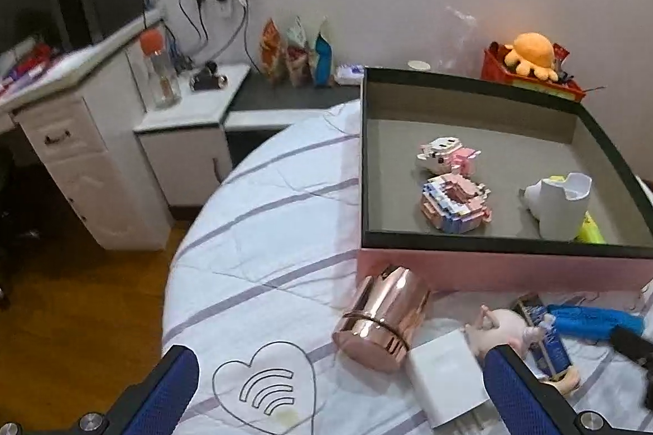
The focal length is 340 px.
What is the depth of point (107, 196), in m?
0.917
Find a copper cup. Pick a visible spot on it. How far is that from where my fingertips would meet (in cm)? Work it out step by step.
Where the fingertips would meet: pixel (337, 338), depth ≈ 13.1 cm
Copper cup: pixel (375, 330), depth ≈ 18.4 cm
Forward = object depth - fingertip depth = 18.4 - 13.1 = 5.3 cm
Right of the fingertips ≈ 2.1 cm
Down from the fingertips ≈ 1.0 cm
Total distance = √(forward² + right² + down²) = √(5.3² + 2.1² + 1.0²) = 5.8 cm
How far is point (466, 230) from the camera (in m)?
0.264
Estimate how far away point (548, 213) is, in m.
0.243
